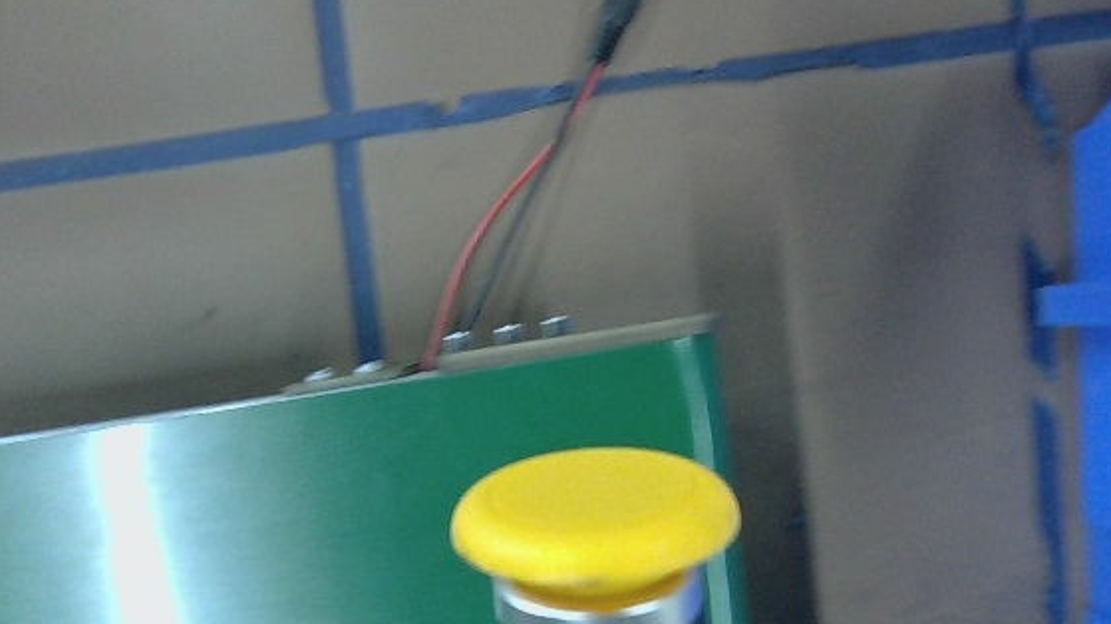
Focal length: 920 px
the yellow button aperture needed = 4.2 centimetres
the yellow button observed depth = 13.2 centimetres
